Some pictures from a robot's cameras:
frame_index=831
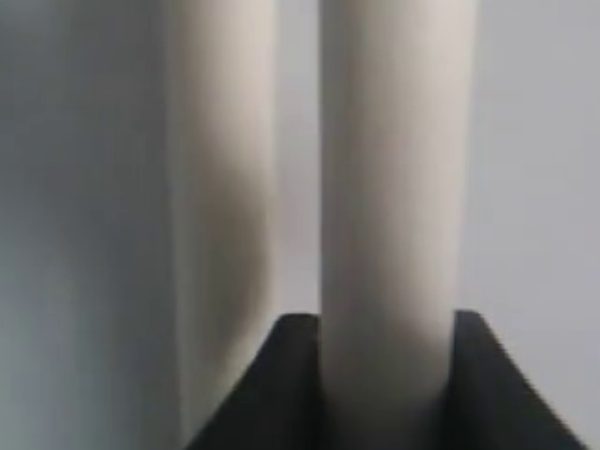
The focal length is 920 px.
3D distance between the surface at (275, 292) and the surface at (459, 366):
4.5cm.
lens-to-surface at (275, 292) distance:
14.0cm.
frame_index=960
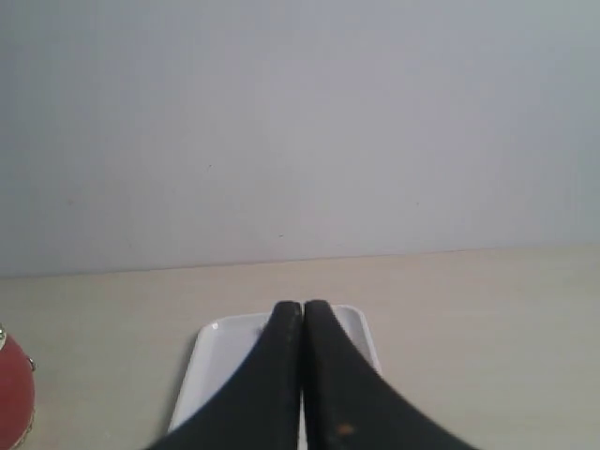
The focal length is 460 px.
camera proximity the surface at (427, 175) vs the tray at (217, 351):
The tray at (217, 351).
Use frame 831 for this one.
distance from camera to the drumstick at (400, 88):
8.2cm.
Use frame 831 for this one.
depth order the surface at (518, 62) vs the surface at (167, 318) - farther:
The surface at (167, 318).
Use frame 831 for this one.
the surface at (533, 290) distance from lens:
14.6cm.
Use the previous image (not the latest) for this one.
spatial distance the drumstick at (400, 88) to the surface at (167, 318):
7.7cm.
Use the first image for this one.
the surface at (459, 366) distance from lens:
10.1cm.
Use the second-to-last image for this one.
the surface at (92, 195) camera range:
13.7cm.
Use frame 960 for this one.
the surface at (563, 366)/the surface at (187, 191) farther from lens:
The surface at (187, 191).
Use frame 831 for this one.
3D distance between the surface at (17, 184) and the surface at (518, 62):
7.4cm.
